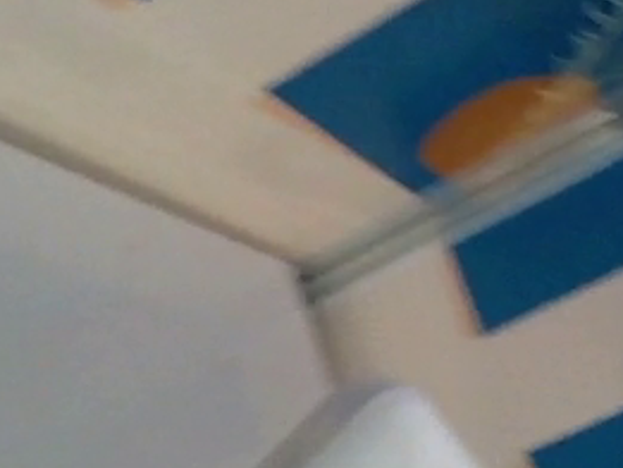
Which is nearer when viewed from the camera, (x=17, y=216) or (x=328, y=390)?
(x=17, y=216)

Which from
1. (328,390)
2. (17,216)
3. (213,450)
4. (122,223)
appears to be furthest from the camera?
(328,390)

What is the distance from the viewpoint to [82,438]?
542 millimetres

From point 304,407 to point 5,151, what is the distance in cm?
30.7

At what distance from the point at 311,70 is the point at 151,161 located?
0.449 feet

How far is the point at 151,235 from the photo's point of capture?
0.71 metres

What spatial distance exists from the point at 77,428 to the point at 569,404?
0.43 meters

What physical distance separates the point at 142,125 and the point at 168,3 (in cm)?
11.6

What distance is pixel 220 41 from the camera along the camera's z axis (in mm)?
613

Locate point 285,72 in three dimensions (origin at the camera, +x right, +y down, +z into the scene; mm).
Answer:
(-16, -110, 659)

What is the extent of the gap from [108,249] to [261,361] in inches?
6.47

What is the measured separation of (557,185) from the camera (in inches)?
33.15

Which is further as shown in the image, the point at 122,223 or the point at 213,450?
the point at 122,223

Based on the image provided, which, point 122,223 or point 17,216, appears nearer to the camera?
point 17,216

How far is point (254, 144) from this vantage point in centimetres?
72.5

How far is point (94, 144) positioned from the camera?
2.209 ft

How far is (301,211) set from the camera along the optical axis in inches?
32.90

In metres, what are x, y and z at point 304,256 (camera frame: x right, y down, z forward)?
(-0.005, 0.022, 0.910)

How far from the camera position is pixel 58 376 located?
1.804ft

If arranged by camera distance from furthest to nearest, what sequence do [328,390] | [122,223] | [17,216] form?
[328,390] → [122,223] → [17,216]

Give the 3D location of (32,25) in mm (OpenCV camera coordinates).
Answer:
(-154, -117, 562)

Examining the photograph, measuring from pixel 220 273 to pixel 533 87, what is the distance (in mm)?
295

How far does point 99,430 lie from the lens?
21.85 inches
